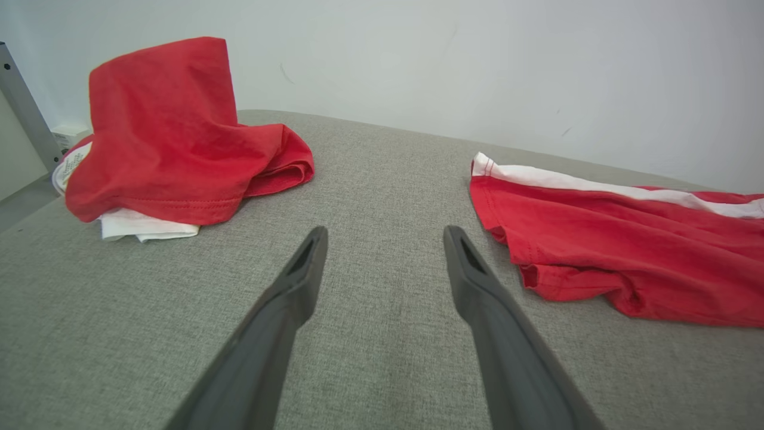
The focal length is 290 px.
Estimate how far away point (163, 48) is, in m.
0.19
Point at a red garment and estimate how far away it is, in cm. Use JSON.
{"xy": [176, 162], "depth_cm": 19.6}
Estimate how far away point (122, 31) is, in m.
0.53
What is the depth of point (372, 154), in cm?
31.0
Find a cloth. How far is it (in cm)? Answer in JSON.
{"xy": [123, 221], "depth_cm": 18.7}
